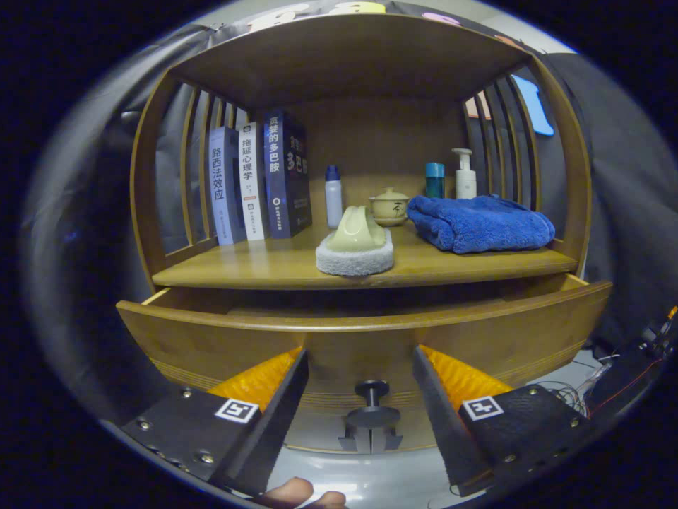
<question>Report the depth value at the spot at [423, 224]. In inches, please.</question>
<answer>11.7 inches</answer>
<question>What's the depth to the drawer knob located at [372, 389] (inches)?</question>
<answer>5.2 inches</answer>
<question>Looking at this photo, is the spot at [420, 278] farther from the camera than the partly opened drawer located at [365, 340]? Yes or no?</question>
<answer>yes</answer>
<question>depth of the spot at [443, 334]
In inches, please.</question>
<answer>5.0 inches</answer>
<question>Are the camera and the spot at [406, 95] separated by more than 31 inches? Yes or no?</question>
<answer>no</answer>
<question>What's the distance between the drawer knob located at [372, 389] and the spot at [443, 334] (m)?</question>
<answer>0.066 metres</answer>
